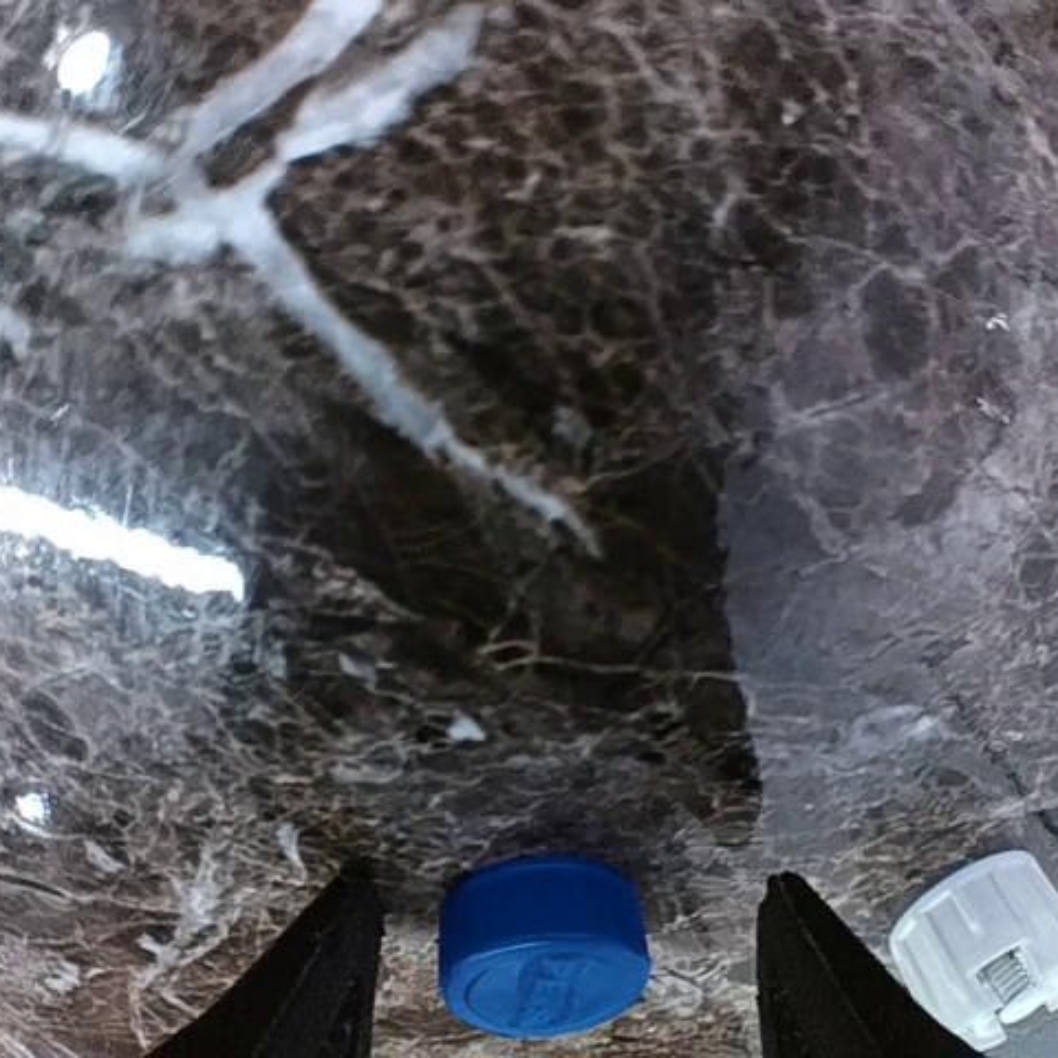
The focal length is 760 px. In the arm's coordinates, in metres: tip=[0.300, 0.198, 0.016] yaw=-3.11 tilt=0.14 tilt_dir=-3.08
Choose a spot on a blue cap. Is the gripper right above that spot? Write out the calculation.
Blue cap: pixel (545, 957)
Spot straight below the gripper: (568, 913)
Offset right in the picture ~ -0.004 m
Offset up in the picture ~ 0.001 m
Picture right, in the arm's axes = (cos(yaw), sin(yaw)) = (cos(-3.11), sin(-3.11)) = (-1.000, -0.032)
Picture up, in the arm's axes = (-sin(yaw), cos(yaw)) = (0.032, -1.000)
Move = offset right * picture right + offset up * picture up = -0.004 * (-1.000, -0.032) + 0.001 * (0.032, -1.000) = (0.004, -0.001) m
Target = tip + move = (0.300, 0.198) + (0.004, -0.001) = (0.304, 0.197) m
Length of the move = sqrt(0.004**2 + (-0.001)**2) = 0.004 m
Lined up (within 0.02 m)? 0.004 < 0.02, so yes
